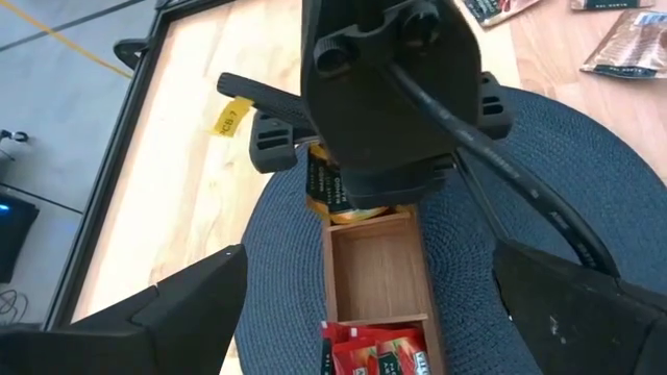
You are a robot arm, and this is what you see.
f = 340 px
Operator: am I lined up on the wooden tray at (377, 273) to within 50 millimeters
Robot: no
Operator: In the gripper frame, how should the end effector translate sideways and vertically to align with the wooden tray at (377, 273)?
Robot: right by 26 millimeters and down by 114 millimeters
